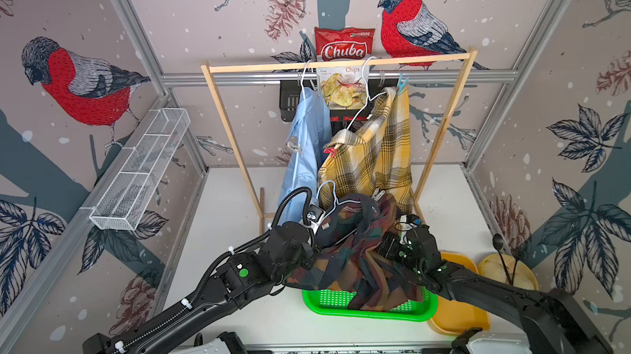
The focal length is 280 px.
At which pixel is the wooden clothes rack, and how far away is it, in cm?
(472, 57), 63.3 cm
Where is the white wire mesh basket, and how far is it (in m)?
(126, 200), 0.721 m
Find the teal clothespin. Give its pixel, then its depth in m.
(402, 84), 0.790 m
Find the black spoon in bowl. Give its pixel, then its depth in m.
(498, 239), 0.903 m
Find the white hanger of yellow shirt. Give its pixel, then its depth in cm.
(381, 94), 73.1 cm
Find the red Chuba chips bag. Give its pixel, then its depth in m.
(342, 88), 0.876 m
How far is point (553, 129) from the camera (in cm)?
82.3
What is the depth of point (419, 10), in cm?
83.0
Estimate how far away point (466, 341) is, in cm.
64.9
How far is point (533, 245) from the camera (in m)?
0.915
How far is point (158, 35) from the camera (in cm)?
85.4
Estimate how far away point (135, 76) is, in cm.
85.4
